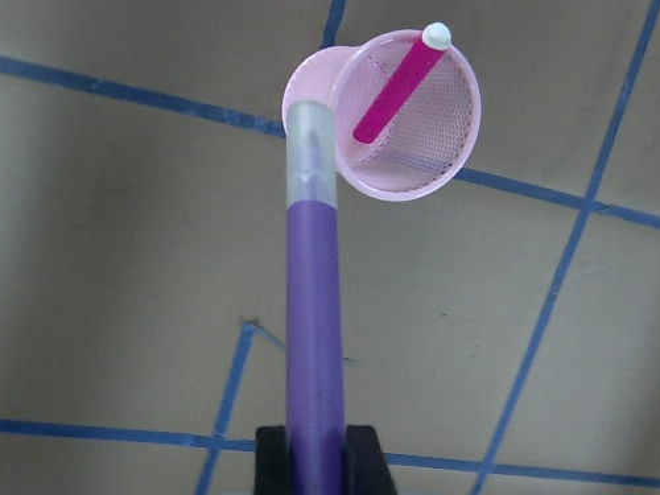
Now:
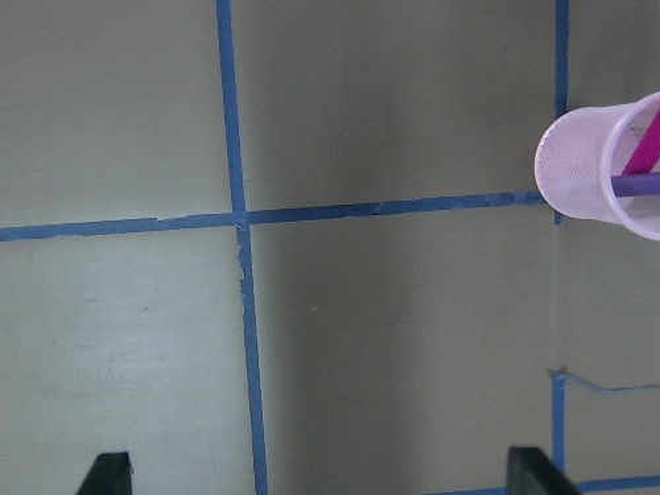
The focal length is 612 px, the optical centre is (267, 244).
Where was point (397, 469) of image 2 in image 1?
[47, 393]
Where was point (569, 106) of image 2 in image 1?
[338, 39]
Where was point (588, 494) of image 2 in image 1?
[247, 453]
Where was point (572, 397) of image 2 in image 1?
[256, 353]
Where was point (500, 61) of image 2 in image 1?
out of view
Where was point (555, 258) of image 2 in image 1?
[278, 202]
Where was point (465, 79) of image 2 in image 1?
out of view
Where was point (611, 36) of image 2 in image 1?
out of view
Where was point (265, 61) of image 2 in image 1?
out of view
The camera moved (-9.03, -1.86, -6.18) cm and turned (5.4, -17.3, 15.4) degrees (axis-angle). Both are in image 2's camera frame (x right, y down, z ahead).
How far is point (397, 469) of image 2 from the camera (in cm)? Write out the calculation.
In image 1: (47, 393)
Lens distortion: small
Without the rotation = (47, 393) rotated by (-5.4, 17.3, -15.4) degrees = (288, 475)
Disparity in x = 288 - 397 = -109 px
Pixels from centre = 288 - 267 = 21 px
Depth = (focal length · move right - pixels from centre · move ahead) / disparity = (612 · (-9.03) - 21 · (-6.18)) / (-109) = (-5526.36 - (-129.78)) / (-109) = -5396.58 / (-109) = 49.5 cm
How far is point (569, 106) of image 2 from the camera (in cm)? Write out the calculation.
In image 1: (338, 39)
Lens distortion: small
Without the rotation = (338, 39) rotated by (-5.4, 17.3, -15.4) degrees = (477, 52)
Disparity in x = 477 - 569 = -92 px
Pixels from centre = 477 - 267 = 210 px
Depth = (focal length · move right - pixels from centre · move ahead) / disparity = (612 · (-9.03) - 210 · (-6.18)) / (-92) = (-5526.36 - (-1297.8)) / (-92) = -4228.56 / (-92) = 46.0 cm
